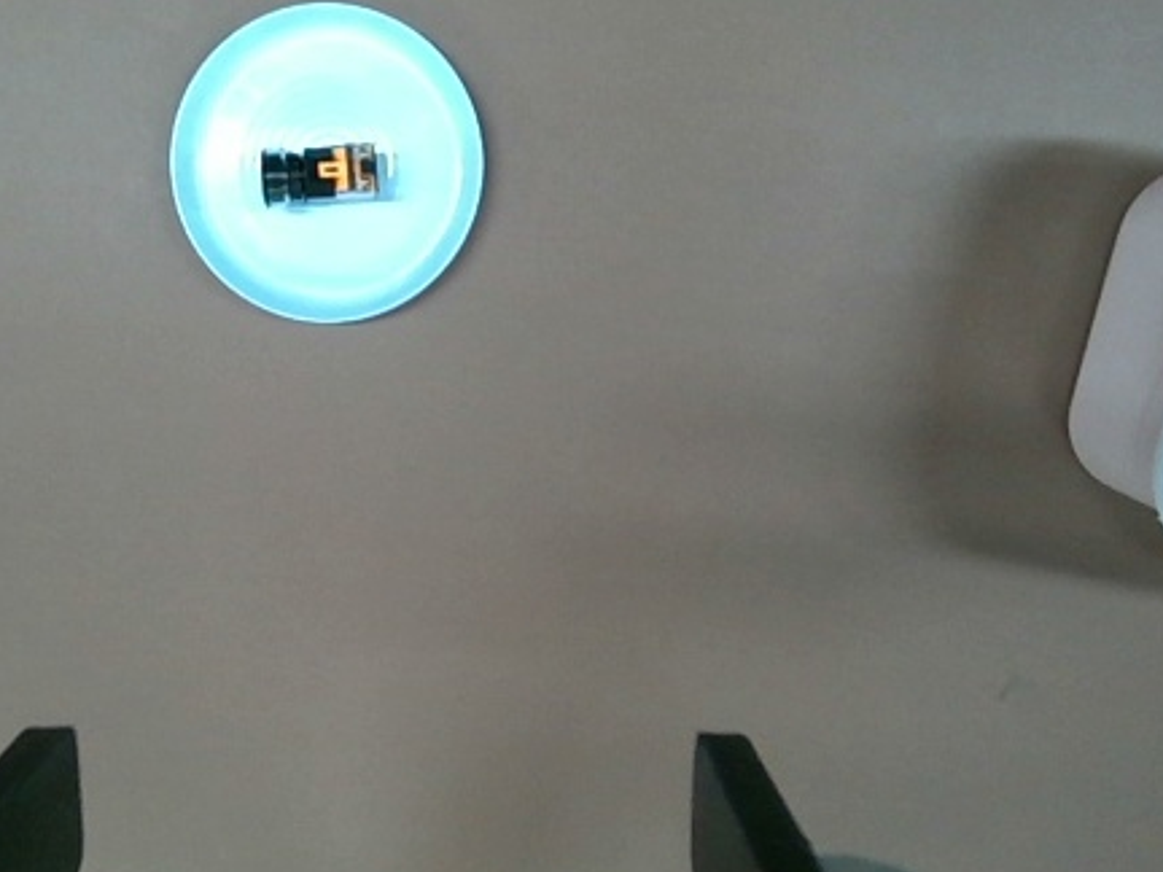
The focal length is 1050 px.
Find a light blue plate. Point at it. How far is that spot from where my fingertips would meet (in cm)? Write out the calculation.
Where the fingertips would meet: at (387, 790), depth ≈ 16.4 cm
Light blue plate: at (316, 74), depth ≈ 61.2 cm
Ahead = object depth - fingertip depth = 61.2 - 16.4 = 44.8 cm
Right of the fingertips ≈ -7.0 cm
Down from the fingertips ≈ -25.2 cm
Distance = √(ahead² + right² + down²) = √(44.8² + (-7.0)² + (-25.2)²) = 51.9 cm
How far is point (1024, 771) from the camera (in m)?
0.67
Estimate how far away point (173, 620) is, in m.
0.68
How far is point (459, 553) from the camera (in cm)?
66.2
